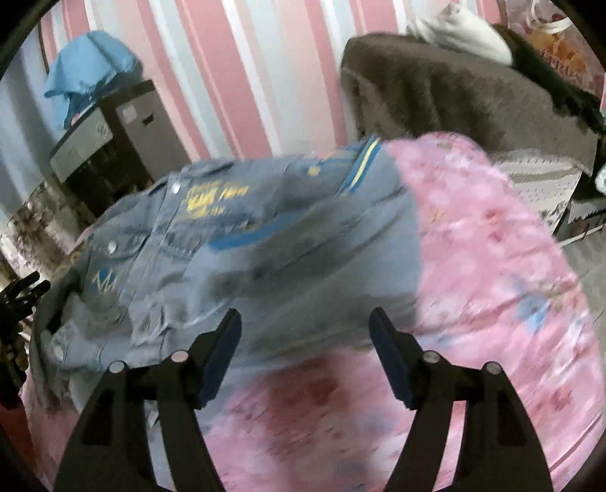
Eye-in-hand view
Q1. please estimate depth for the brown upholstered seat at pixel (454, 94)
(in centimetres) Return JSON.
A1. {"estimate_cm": 25.3}

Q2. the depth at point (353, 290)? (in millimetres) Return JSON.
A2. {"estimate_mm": 148}

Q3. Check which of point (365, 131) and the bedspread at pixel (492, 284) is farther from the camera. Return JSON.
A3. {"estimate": "point (365, 131)"}

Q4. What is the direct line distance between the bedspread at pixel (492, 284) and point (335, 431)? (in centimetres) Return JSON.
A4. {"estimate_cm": 17.0}

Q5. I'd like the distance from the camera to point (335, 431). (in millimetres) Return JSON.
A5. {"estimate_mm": 116}

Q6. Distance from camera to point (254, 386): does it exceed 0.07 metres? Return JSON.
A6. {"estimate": true}

